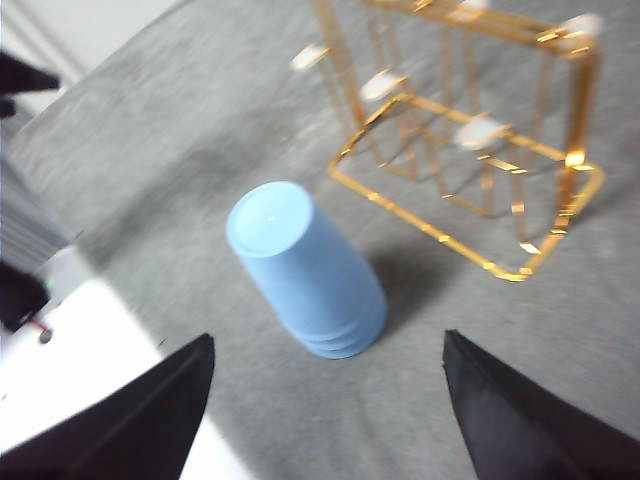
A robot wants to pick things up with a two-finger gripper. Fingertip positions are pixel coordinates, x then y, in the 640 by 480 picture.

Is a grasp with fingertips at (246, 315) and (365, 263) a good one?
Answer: No

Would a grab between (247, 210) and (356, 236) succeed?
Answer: Yes

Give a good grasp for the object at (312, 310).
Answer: [[243, 292], [345, 215]]

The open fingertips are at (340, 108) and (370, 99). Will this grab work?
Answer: Yes

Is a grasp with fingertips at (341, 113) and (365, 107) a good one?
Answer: Yes

